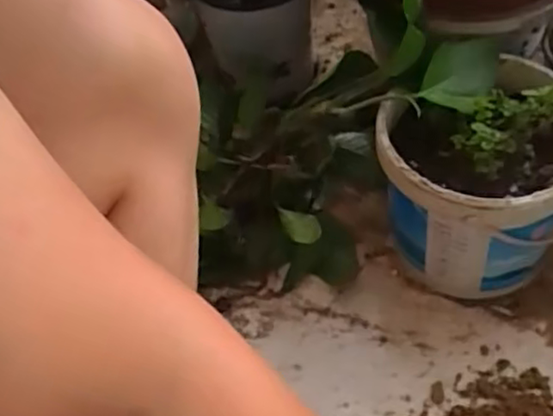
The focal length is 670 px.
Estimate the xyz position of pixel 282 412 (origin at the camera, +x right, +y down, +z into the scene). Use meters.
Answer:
(0.003, 0.077, 0.265)

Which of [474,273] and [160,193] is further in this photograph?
[474,273]

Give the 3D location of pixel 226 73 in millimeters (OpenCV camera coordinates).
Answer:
(-66, -180, 901)

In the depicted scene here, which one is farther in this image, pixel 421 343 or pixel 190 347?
pixel 421 343

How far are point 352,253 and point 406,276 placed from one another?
0.213ft

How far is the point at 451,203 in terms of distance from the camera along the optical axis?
57.5 cm

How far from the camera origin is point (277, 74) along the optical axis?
0.89m

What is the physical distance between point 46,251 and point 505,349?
553mm

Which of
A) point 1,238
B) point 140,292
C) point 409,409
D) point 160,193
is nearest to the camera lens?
point 1,238

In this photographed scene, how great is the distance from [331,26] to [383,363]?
577mm

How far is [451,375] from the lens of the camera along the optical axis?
66.4 cm

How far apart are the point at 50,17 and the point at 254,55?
1.641 ft

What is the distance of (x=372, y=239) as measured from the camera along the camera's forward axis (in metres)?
0.77

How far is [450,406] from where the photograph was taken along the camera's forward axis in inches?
25.41

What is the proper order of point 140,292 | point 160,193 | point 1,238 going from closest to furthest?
point 1,238, point 140,292, point 160,193

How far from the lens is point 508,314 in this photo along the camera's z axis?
693 mm

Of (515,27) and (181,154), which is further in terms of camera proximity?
(515,27)

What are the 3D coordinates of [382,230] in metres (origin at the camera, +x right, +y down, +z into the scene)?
(0.121, 0.025, 0.767)

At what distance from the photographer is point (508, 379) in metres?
0.65

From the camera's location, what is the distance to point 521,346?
67.1cm

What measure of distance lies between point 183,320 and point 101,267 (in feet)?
0.12

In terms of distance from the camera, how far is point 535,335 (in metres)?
0.68

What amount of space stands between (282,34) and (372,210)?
0.25m
